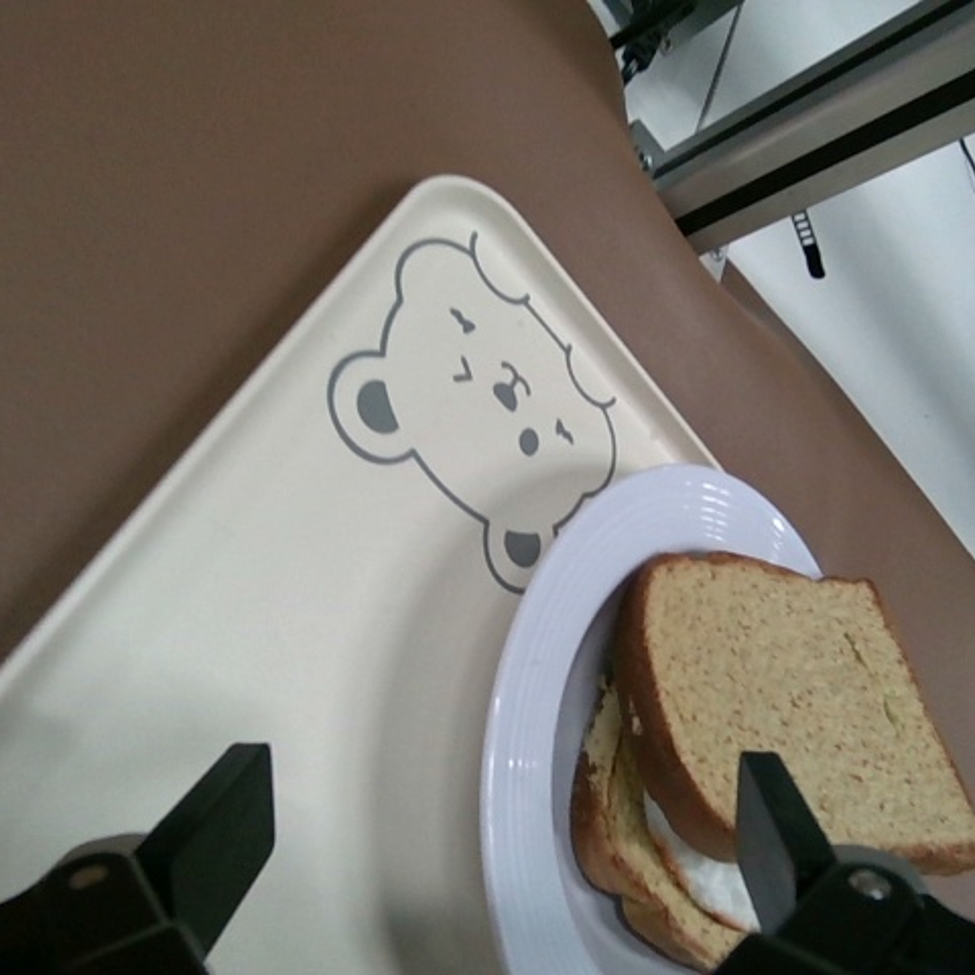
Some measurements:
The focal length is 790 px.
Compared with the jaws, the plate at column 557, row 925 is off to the right.
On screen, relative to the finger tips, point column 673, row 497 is higher.
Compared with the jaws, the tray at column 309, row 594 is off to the left.
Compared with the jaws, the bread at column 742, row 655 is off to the right.
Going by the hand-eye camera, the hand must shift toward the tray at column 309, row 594 up.
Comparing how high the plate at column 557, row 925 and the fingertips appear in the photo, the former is lower.
